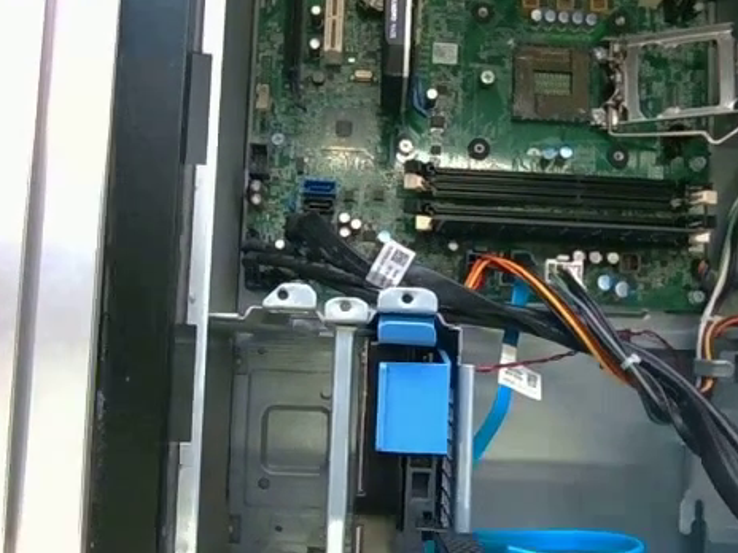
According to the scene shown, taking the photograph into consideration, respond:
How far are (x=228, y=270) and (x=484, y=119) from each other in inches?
6.19

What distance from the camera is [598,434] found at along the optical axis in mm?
337

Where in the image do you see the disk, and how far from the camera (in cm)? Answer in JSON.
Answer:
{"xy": [412, 409], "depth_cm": 17.5}

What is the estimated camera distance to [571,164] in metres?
0.336

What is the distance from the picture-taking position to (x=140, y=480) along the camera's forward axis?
164mm

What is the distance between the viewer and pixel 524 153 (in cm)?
33.7

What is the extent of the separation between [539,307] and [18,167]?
29.1 centimetres

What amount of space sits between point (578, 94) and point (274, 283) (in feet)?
0.624

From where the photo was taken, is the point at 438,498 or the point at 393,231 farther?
the point at 393,231

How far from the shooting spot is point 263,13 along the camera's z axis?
1.142 ft

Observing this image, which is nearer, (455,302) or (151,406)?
(151,406)

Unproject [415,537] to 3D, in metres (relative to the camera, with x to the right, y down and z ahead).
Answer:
(0.013, 0.072, 0.168)

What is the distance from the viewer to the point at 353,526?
183mm

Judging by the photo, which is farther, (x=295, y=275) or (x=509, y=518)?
(x=509, y=518)

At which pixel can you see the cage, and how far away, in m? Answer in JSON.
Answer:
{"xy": [287, 456], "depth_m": 0.333}

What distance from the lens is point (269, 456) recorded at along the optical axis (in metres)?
0.332

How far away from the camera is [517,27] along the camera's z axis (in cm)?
34.6

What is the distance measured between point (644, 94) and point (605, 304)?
0.382 feet

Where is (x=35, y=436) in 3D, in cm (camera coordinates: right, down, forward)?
(-17.9, 8.6, 33.8)
